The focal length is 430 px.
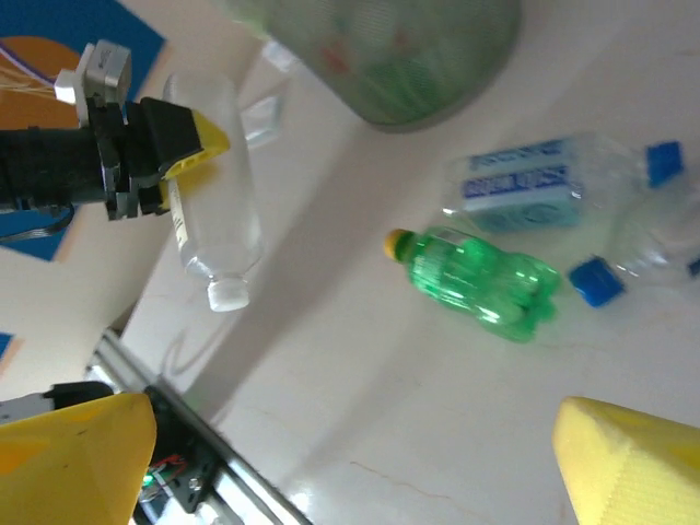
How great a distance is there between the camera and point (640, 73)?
0.348 meters

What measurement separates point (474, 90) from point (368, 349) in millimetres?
280

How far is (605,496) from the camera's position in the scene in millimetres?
77

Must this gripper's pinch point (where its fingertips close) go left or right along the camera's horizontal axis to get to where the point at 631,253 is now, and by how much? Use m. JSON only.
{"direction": "right", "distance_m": 0.177}

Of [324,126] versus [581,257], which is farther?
[324,126]

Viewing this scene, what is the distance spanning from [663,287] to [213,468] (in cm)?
45.6

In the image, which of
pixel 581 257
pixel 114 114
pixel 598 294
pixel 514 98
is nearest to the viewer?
pixel 598 294

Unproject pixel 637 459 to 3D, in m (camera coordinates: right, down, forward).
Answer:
(0.047, 0.032, 0.069)

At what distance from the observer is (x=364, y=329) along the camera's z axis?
0.422 m

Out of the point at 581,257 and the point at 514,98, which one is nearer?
the point at 581,257

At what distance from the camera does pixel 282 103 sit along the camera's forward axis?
0.670 m

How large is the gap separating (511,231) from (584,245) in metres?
0.055

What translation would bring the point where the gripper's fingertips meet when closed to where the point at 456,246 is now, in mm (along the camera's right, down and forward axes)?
(81, -46, 233)

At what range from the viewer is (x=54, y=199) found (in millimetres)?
302

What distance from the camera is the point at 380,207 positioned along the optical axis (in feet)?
1.536

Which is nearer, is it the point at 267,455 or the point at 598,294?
the point at 598,294

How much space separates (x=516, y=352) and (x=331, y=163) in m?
0.327

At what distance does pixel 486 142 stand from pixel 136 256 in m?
0.628

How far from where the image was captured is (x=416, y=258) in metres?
0.348

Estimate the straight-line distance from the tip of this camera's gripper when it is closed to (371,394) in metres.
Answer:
0.311

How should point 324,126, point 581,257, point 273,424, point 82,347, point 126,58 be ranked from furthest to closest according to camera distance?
point 82,347 > point 324,126 > point 273,424 > point 126,58 > point 581,257

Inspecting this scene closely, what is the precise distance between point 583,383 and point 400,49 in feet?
1.009

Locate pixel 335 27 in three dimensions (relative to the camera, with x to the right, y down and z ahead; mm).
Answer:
(-11, -198, 360)

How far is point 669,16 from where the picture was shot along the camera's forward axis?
350 millimetres

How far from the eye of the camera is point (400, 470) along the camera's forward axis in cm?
34.9

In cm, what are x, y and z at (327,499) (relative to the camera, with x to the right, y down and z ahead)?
(-1.8, 21.1, 38.1)

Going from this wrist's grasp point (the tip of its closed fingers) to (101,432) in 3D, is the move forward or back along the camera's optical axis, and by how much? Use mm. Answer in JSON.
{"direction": "back", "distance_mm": 18}
